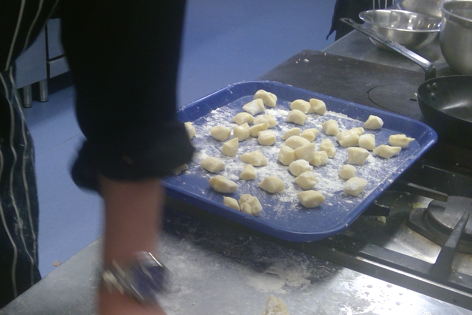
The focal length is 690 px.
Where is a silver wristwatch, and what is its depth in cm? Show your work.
Location: (137, 278)
Endpoints: (101, 277), (168, 279)
Span in pixels = sqrt((168 - 101)^2 + (279 - 277)^2) = 67 px
Real span ≈ 6.8 cm
Depth = focal length * real span / span in pixels = 690 * 6.8 / 67 = 70.0 cm
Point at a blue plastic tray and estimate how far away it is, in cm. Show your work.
Location: (285, 201)
Endpoints: (163, 180), (413, 161)
Span in pixels = sqrt((413 - 163)^2 + (180 - 161)^2) = 251 px
Real span ≈ 36.9 cm
Depth = focal length * real span / span in pixels = 690 * 36.9 / 251 = 101.4 cm
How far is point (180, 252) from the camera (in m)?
0.855
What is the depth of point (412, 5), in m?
1.651
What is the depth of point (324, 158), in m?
1.059
